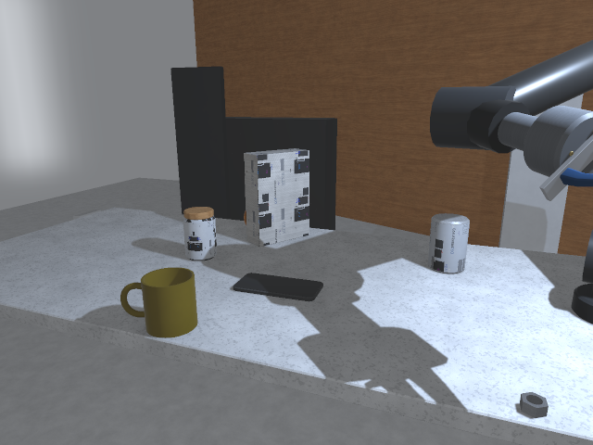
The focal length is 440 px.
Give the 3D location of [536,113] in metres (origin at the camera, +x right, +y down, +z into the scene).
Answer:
(0.344, -0.156, 0.631)

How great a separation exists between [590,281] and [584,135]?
34.2 cm

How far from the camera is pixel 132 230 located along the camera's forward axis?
120.7 centimetres

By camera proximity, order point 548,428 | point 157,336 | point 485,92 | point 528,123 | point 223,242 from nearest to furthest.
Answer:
point 548,428 < point 528,123 < point 485,92 < point 157,336 < point 223,242

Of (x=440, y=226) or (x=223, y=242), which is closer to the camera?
(x=440, y=226)

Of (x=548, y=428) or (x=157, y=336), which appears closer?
(x=548, y=428)

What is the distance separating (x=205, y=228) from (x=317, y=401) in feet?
3.465

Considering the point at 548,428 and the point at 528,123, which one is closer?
the point at 548,428

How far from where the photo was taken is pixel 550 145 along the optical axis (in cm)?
47.1

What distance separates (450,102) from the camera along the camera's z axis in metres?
0.610

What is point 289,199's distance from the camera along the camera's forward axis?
42.91 inches

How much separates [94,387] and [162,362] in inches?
11.27

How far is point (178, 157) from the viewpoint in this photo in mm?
2773

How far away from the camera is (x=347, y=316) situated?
723 millimetres

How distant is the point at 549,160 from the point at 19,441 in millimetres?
1805

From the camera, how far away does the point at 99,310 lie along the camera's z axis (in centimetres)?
75.0

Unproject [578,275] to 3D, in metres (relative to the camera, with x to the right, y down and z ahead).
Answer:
(0.566, 0.107, 0.885)

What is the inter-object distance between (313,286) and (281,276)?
0.252 feet

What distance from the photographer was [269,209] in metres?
1.058

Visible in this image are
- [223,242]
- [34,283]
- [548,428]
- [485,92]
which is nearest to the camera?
[548,428]

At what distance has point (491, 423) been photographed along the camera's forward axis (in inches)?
19.60

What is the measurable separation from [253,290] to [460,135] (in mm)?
437

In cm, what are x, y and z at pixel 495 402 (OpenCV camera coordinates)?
(23.3, 21.1, 51.7)
